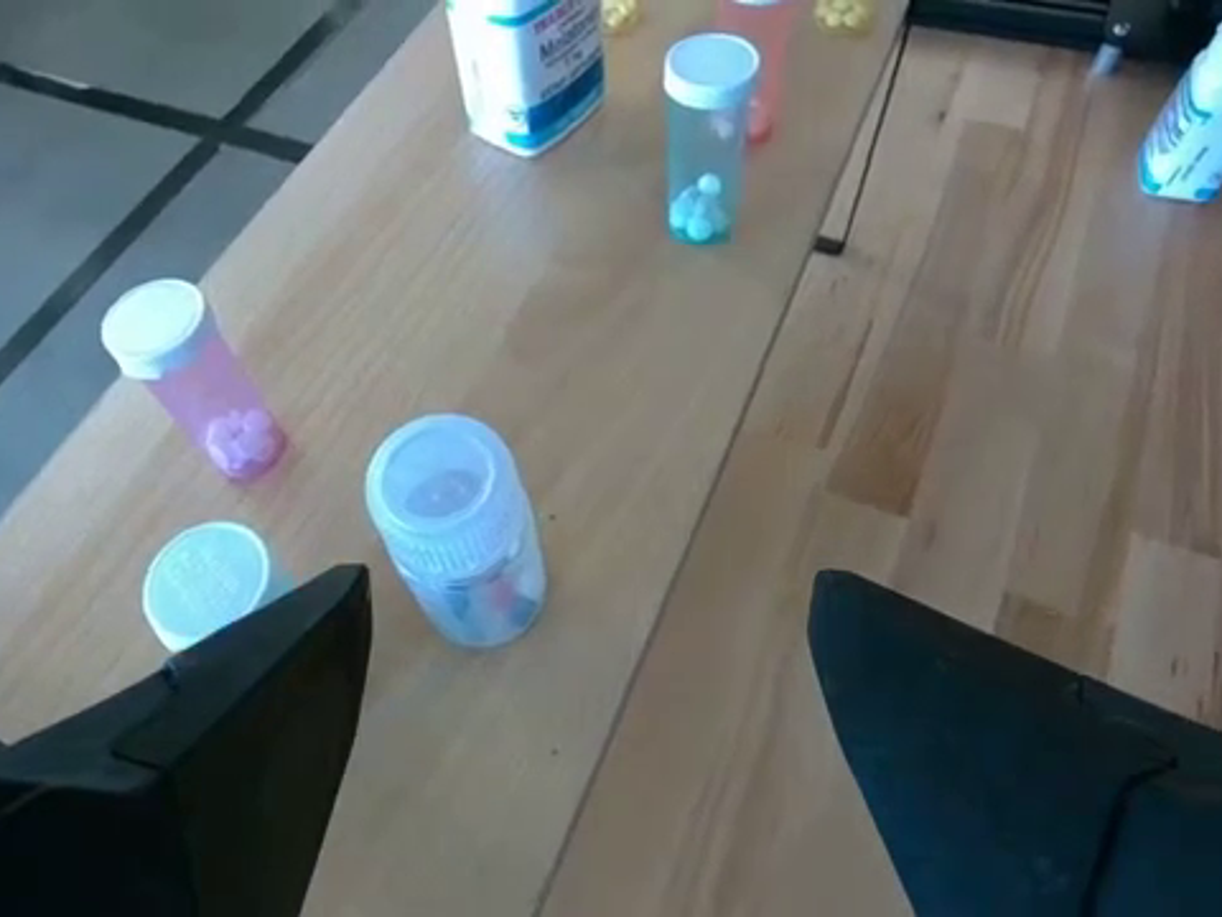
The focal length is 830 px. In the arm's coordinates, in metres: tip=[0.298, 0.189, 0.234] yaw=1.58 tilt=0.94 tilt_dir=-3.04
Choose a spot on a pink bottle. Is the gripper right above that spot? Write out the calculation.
Pink bottle: pixel (166, 347)
Going straight down, the gripper lands at: (646, 871)
Error right in the picture: about -0.103 m
Error up in the picture: about 0.088 m
Picture right, in the arm's axes = (cos(yaw), sin(yaw)) = (cos(1.58), sin(1.58)) = (-0.009, 1.000)
Picture up, in the arm's axes = (-sin(yaw), cos(yaw)) = (-1.000, -0.009)
Move = error right * picture right + error up * picture up = -0.103 * (-0.009, 1.000) + 0.088 * (-1.000, -0.009) = (-0.087, -0.104) m
Goal = tip + move = (0.298, 0.189) + (-0.087, -0.104) = (0.211, 0.085) m
Length of the move = sqrt((-0.087)^2 + (-0.104)^2) = 0.136 m
Lined up (within 0.02 m)? 0.136 >= 0.02, so no
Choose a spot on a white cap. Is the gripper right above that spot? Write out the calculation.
White cap: pixel (711, 64)
Going straight down, the gripper lands at: (646, 871)
Error right in the picture: about 0.037 m
Error up in the picture: about 0.181 m
Picture right, in the arm's axes = (cos(yaw), sin(yaw)) = (cos(1.58), sin(1.58)) = (-0.009, 1.000)
Picture up, in the arm's axes = (-sin(yaw), cos(yaw)) = (-1.000, -0.009)
Move = error right * picture right + error up * picture up = 0.037 * (-0.009, 1.000) + 0.181 * (-1.000, -0.009) = (-0.181, 0.035) m
Goal = tip + move = (0.298, 0.189) + (-0.181, 0.035) = (0.117, 0.224) m
Length of the move = sqrt((-0.181)^2 + 0.035^2) = 0.184 m
Lined up (within 0.02 m)? 0.184 >= 0.02, so no
